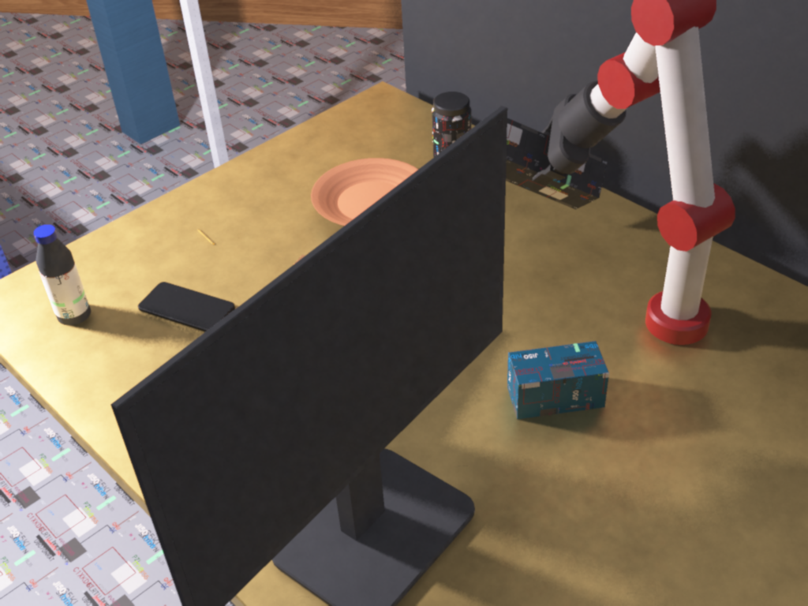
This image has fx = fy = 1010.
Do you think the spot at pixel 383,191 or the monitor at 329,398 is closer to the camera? the monitor at 329,398
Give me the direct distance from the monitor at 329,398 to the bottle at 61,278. around 2.2 feet
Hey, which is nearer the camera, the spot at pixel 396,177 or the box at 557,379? the box at 557,379
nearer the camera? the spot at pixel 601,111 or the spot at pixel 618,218 the spot at pixel 601,111
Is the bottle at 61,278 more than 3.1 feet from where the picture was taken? yes
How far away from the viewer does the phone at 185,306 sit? around 5.1 feet
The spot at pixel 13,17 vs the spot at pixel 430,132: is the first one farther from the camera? yes
